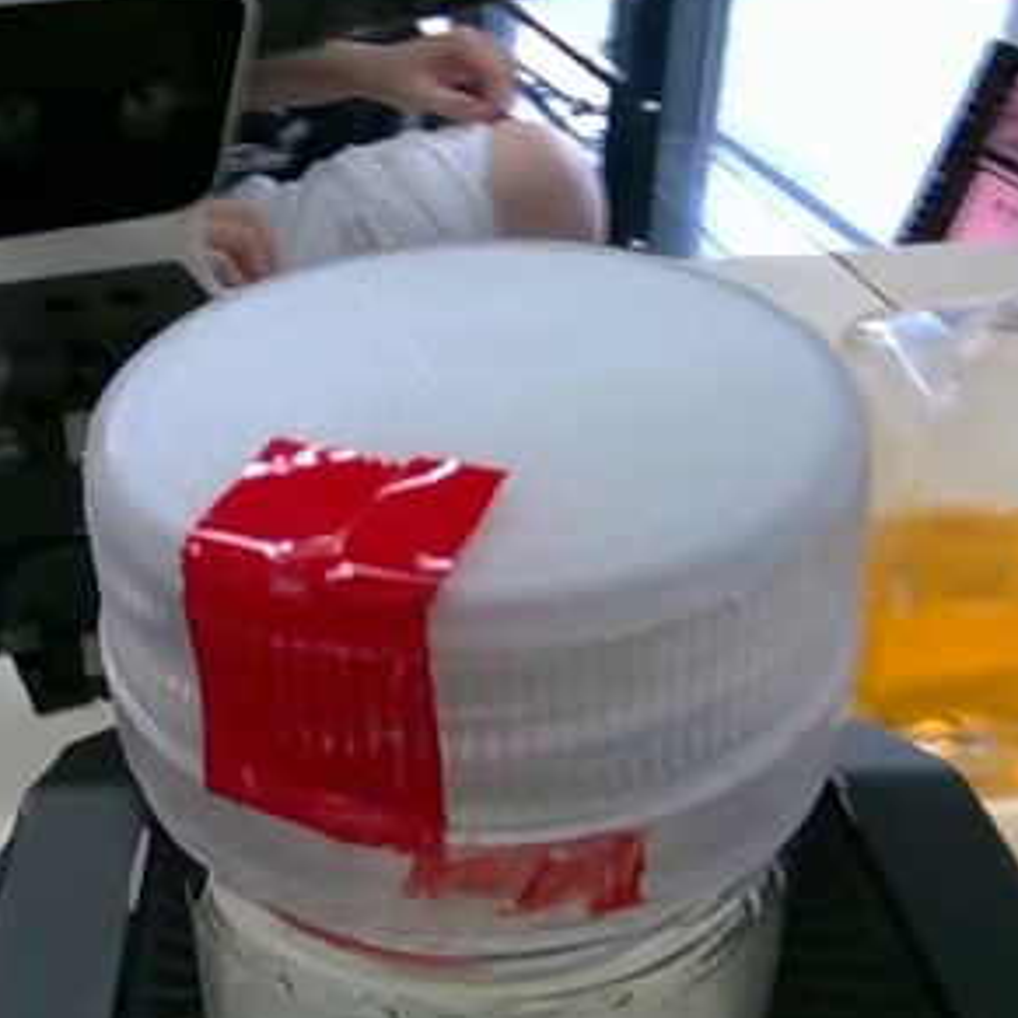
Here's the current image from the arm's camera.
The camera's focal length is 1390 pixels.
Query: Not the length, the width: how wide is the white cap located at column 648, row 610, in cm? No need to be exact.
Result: 3 cm
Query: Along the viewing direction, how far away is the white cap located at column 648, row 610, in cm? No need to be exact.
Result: 6 cm
